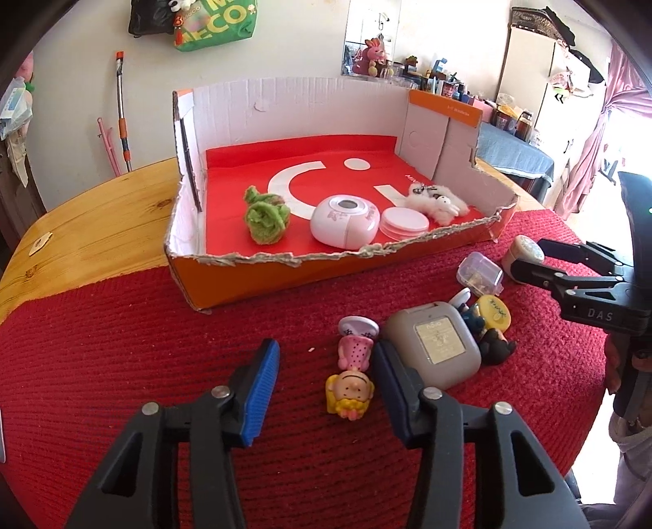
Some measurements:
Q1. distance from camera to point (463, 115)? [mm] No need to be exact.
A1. ~195 millimetres

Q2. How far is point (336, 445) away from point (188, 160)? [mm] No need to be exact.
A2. ~221 millimetres

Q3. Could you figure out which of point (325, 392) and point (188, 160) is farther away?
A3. point (188, 160)

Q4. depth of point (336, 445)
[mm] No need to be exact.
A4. ~95 millimetres

